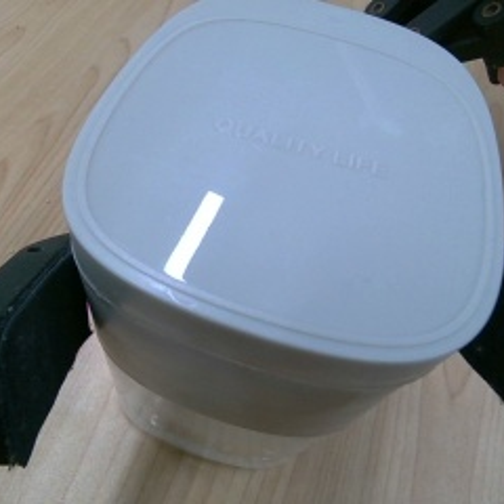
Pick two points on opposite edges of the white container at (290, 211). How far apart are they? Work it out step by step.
Real size ≈ 7.4 cm
Edge pixels: (81, 275), (498, 161)
Size in pixels = √((498 − 81)² + (275 − 161)²) = 432 px
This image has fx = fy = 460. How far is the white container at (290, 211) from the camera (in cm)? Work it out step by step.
Distance = focal length × real size / size in pixels = 460 × 7.4 / 432 = 7.9 cm
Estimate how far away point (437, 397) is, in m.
0.18
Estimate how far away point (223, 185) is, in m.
0.07
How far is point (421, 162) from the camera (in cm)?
7.8
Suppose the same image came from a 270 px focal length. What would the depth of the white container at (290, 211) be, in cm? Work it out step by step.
Distance = focal length × real size / size in pixels = 270 × 7.4 / 432 = 4.6 cm
